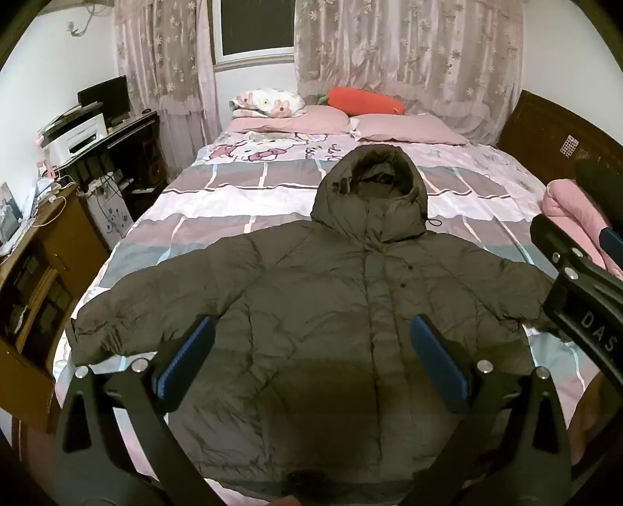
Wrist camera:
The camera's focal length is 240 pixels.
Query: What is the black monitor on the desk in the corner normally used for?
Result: It is normally used to display images and text from a computer.
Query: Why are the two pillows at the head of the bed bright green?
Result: They aren't green; the two pillows are pink.
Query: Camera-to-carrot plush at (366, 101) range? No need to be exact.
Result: ~49 in
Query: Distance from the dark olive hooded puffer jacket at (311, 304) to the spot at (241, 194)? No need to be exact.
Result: ~18 in
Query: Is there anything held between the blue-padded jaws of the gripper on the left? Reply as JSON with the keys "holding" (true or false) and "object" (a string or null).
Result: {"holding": false, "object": null}
